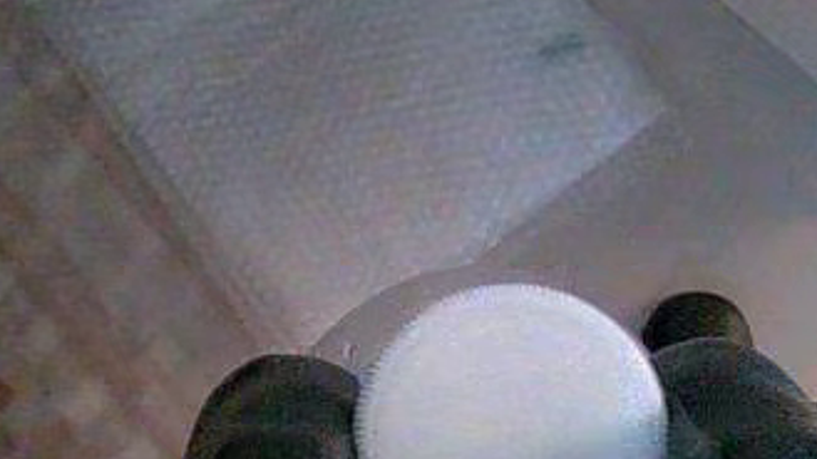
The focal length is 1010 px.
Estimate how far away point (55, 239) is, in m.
0.665
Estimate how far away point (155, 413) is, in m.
0.664
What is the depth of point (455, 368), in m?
0.088
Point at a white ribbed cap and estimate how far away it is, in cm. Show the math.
Position in the image: (510, 408)
Edge pixels: (358, 444), (664, 444)
Apparent size = 664 − 358 = 306 px
Real size ≈ 2.6 cm
Depth = focal length × real size ÷ apparent size = 1010 × 2.6 ÷ 306 = 8.6 cm
